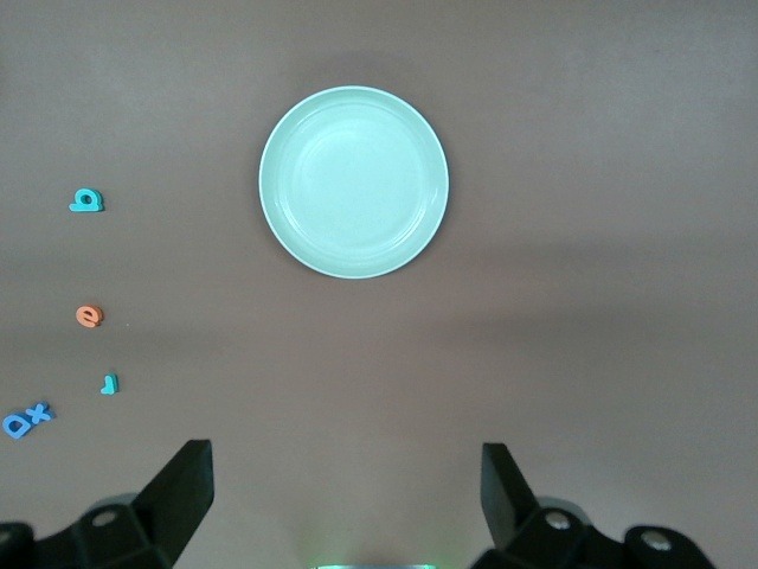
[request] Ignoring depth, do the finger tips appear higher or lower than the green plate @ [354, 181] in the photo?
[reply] The finger tips are lower in the photo.
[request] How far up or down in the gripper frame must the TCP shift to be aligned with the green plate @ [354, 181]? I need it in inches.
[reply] The gripper should go 5.2 in up.
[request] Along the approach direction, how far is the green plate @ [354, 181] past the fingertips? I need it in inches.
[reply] The green plate @ [354, 181] is 13.9 in ahead.
